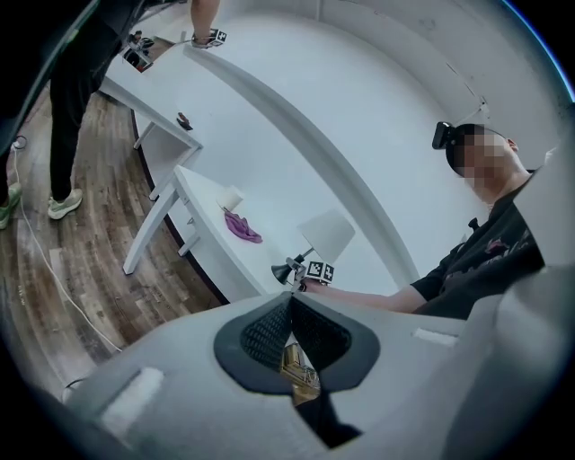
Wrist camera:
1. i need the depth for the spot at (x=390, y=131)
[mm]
Around 742 mm
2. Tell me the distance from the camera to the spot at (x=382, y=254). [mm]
Around 920 mm
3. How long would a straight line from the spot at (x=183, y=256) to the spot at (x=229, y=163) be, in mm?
Around 861 mm
